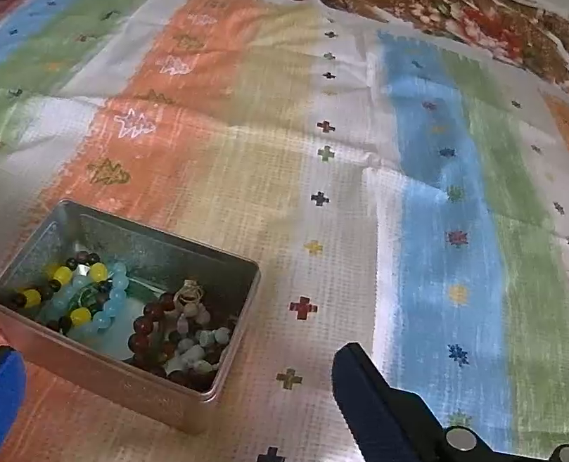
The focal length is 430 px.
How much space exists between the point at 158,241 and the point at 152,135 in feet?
0.58

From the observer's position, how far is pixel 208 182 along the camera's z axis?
374mm

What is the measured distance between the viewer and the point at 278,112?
45.1 centimetres

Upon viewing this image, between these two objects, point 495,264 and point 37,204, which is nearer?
point 37,204

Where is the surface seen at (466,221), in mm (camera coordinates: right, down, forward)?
(180, -9, 398)

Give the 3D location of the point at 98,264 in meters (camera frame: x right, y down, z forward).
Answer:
(-0.129, 0.024, 0.281)

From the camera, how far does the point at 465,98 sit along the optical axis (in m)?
0.57

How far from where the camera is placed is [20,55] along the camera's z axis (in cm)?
45.2

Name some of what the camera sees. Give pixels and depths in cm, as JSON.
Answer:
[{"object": "open metal tin", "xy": [145, 231], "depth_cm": 25.5}]

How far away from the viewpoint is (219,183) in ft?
1.23

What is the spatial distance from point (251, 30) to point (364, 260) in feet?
1.30

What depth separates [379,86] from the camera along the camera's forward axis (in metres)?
0.53

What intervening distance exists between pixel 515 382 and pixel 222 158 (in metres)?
0.33

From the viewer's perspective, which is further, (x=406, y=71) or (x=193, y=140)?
(x=406, y=71)

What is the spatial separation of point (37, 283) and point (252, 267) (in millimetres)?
142

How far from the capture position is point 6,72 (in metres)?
0.43

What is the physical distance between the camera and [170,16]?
561 mm
